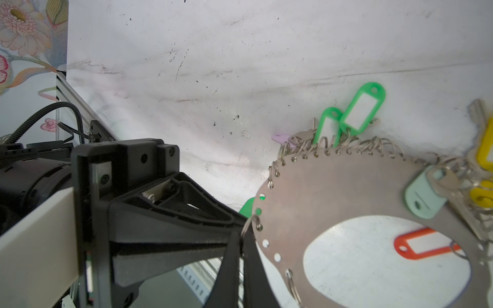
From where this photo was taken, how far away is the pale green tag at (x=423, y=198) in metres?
Estimated at 0.131 m.
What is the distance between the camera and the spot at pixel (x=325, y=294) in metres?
0.208 m from the camera.
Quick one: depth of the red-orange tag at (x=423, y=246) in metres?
I'd estimate 0.157 m.
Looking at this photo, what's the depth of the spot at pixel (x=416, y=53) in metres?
0.141 m.
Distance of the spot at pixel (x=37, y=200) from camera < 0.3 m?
yes
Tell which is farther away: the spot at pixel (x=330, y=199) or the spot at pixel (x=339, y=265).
The spot at pixel (x=339, y=265) is further.
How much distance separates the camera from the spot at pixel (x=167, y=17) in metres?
Close to 0.260 m.
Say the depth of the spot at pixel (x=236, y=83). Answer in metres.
0.222 m, roughly.
